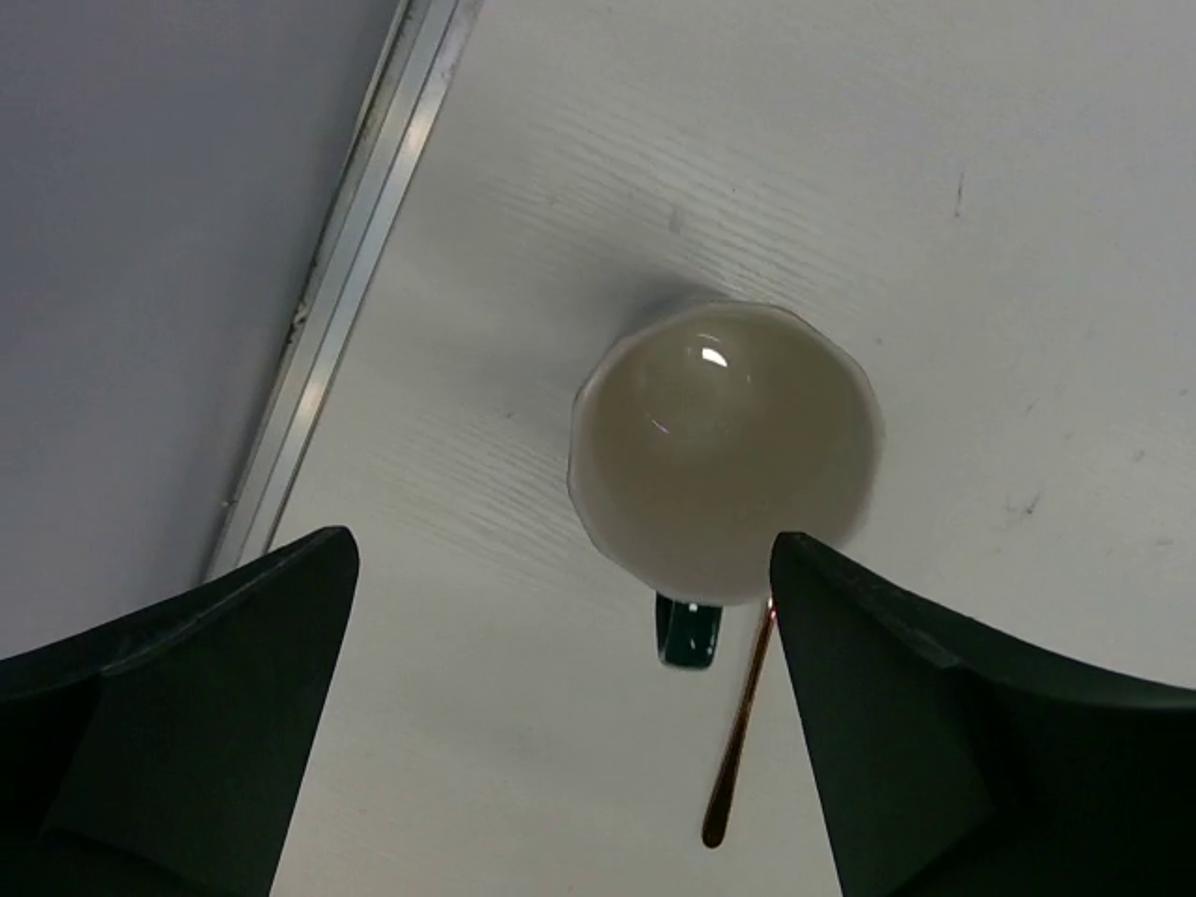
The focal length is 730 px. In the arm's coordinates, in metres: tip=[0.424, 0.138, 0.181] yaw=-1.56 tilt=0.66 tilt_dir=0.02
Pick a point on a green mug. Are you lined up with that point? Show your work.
Green mug: at (726, 449)
Spot straight below the gripper: (571, 484)
Offset right in the image ≈ 0.041 m
Offset up in the image ≈ 0.010 m
Image right, in the arm's axes = (cos(yaw), sin(yaw)) = (cos(-1.56), sin(-1.56)) = (0.011, -1.000)
Image up, in the arm's axes = (-sin(yaw), cos(yaw)) = (1.000, 0.011)
Move = offset right × image right + offset up × image up = 0.041 × (0.011, -1.000) + 0.010 × (1.000, 0.011) = (0.010, -0.041) m
Goal = tip + move = (0.424, 0.138) + (0.010, -0.041) = (0.434, 0.097) m
Length of the move = √(0.010² + (-0.041)²) = 0.042 m
Lined up (within 0.02 m)? 0.042 ≥ 0.02, so no
